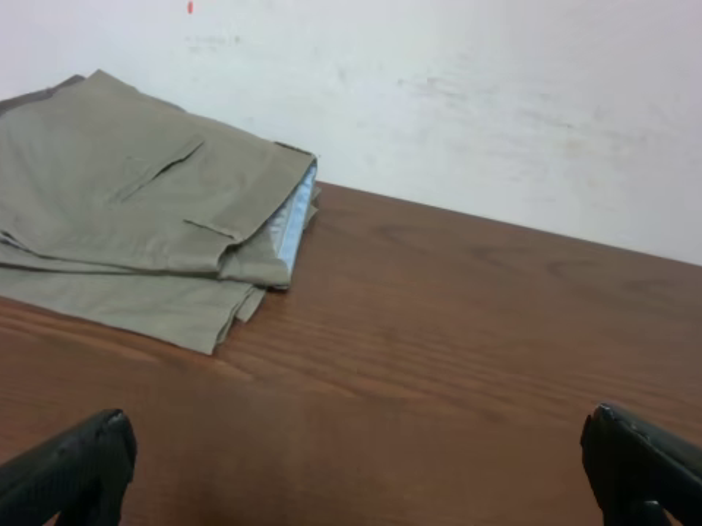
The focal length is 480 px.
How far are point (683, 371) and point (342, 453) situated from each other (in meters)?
0.34

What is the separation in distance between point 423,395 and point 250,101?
398 millimetres

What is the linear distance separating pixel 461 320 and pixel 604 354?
136 mm

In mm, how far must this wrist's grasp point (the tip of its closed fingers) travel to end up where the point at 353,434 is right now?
214

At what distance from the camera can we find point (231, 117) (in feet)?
1.87

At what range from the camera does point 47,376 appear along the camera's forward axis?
0.937 feet

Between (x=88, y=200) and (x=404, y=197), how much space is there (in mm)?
363

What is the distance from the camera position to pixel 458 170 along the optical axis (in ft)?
1.94

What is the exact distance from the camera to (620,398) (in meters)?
0.38

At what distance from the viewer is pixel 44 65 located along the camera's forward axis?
551 mm

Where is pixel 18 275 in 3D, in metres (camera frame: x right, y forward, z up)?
(-0.238, 0.342, -0.009)

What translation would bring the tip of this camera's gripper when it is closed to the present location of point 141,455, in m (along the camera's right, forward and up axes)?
(-0.114, 0.162, -0.070)

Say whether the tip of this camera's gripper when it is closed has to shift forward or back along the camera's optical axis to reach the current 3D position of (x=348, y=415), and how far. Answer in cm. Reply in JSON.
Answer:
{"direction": "forward", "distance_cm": 21.3}

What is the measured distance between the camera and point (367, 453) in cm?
28.6

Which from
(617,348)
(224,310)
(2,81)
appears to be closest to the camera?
(224,310)

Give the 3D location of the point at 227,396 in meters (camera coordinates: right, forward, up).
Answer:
(-0.078, 0.300, -0.084)

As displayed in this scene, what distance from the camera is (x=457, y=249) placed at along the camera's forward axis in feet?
1.74

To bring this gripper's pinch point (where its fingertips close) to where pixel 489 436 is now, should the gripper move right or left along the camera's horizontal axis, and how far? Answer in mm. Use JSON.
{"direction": "right", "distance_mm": 92}

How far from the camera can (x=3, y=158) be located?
38.9 centimetres

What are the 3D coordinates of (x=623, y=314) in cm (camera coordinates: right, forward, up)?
(28.7, 49.0, -5.5)

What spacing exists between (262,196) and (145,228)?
111mm

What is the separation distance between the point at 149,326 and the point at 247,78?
0.34m

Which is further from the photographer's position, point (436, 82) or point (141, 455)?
point (436, 82)

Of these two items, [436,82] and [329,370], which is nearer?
[329,370]

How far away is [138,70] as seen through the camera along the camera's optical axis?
0.55 m

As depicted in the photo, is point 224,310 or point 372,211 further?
point 372,211

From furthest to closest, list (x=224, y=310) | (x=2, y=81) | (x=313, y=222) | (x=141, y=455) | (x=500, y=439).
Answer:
1. (x=2, y=81)
2. (x=313, y=222)
3. (x=224, y=310)
4. (x=500, y=439)
5. (x=141, y=455)
